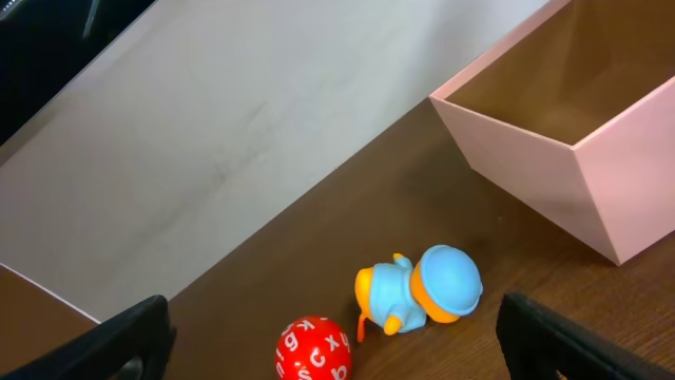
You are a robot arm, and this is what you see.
The gripper backs away from the red ball at pixel 312,358 by moving to the right.
Measured along the camera's axes, the move that sends the blue-orange duck toy at pixel 404,293 to where the red ball at pixel 312,358 is comes to 7 cm left, 5 cm down and 1 cm back.
